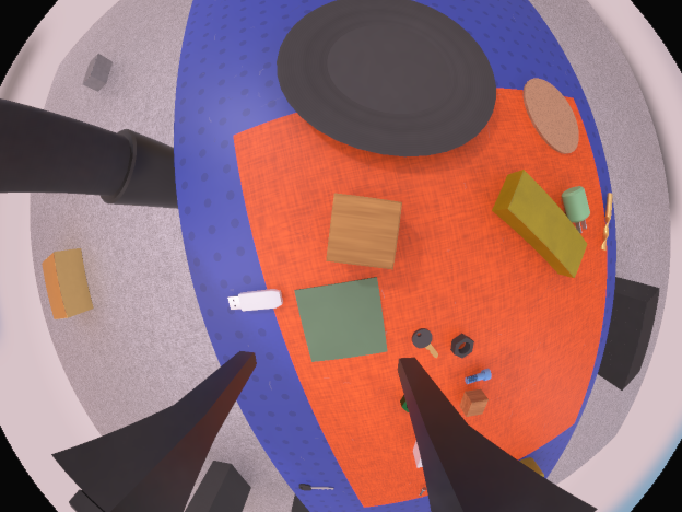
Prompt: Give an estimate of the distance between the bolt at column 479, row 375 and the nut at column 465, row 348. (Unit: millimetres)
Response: 40 mm or so.

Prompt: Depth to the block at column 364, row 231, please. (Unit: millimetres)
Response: 146 mm or so.

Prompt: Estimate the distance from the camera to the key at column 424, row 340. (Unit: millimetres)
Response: Maybe 194 mm.

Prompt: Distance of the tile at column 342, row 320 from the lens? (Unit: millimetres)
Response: It's 195 mm away.

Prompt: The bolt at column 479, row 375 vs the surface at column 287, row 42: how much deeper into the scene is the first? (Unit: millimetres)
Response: Roughly 37 mm.

